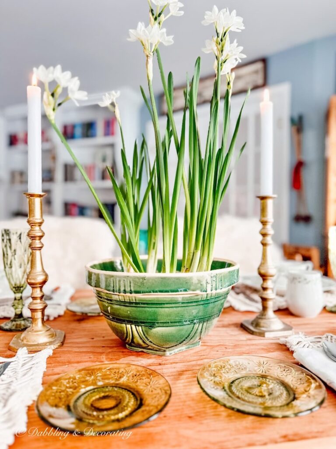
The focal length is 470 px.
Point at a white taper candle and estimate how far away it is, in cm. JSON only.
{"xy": [34, 138], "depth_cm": 79.7}
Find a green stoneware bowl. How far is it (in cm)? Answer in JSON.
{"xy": [161, 303], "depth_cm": 71.0}
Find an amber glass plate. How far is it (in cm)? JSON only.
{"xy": [103, 398], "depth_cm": 60.8}
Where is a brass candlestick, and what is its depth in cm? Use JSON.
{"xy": [36, 283], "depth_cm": 79.3}
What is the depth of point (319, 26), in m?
2.809
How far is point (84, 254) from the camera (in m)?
1.864
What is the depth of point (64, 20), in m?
2.654
